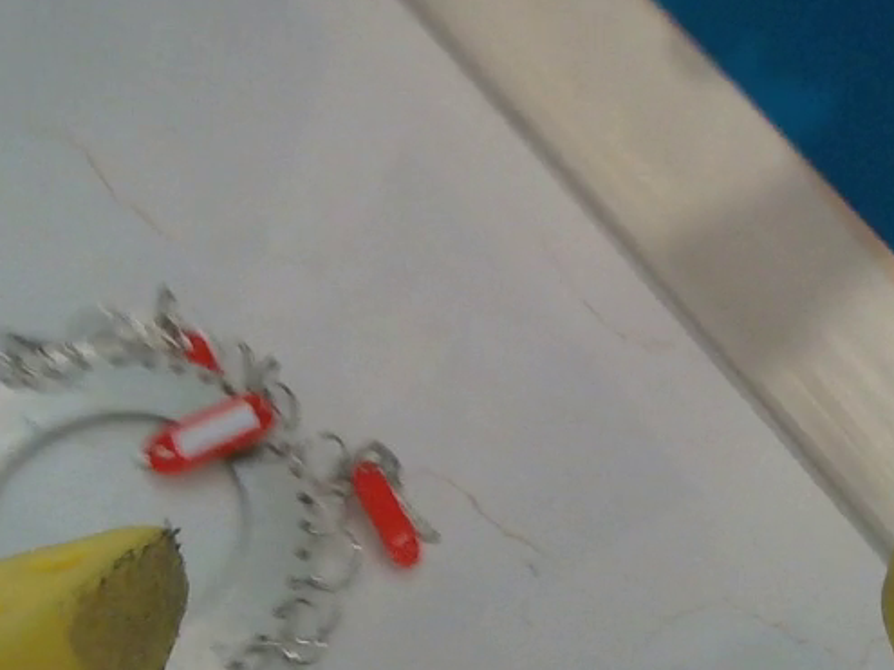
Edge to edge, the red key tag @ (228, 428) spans 20 millimeters.
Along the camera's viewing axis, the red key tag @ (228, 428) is 282 millimeters out.
